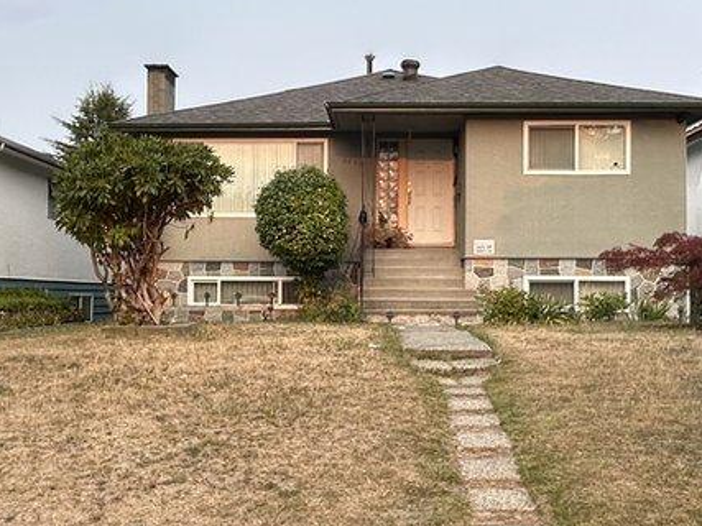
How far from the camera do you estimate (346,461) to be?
564 centimetres

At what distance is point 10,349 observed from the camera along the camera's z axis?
9.93 m

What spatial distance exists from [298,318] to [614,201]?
238 inches

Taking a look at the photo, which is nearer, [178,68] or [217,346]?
[217,346]

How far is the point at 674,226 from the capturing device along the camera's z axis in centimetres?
1430

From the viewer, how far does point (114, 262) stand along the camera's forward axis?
38.1 feet

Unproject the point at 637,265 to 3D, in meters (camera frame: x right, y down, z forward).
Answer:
(3.81, 0.04, 10.59)

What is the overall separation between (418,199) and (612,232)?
382 centimetres

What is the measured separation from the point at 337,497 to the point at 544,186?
1043 centimetres

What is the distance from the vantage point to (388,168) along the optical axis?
15.9m

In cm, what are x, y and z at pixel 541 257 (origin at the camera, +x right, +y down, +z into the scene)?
(342, -9, 1425)

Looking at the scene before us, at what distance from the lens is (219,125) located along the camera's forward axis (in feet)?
48.9

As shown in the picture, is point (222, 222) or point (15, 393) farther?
point (222, 222)

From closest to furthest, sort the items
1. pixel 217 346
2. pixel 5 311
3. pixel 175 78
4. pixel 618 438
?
1. pixel 618 438
2. pixel 217 346
3. pixel 5 311
4. pixel 175 78

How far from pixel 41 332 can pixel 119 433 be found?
6.85 m

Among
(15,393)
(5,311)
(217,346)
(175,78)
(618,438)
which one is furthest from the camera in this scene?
(175,78)

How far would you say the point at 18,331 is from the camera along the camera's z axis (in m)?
13.2

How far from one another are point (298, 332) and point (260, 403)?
12.7 feet

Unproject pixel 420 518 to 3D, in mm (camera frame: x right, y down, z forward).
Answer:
(418, 1558, 4738)

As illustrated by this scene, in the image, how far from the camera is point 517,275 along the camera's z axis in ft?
46.8

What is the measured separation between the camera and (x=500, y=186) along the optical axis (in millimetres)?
14358

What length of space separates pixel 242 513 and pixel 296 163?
11.0m

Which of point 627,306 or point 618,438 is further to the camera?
point 627,306
